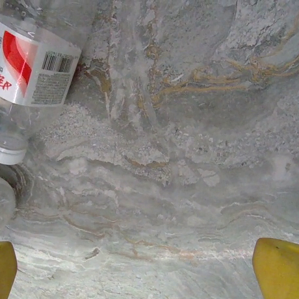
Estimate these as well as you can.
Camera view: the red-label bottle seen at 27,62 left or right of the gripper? Left.
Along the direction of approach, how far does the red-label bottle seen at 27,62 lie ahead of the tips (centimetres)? About 11.7 centimetres.
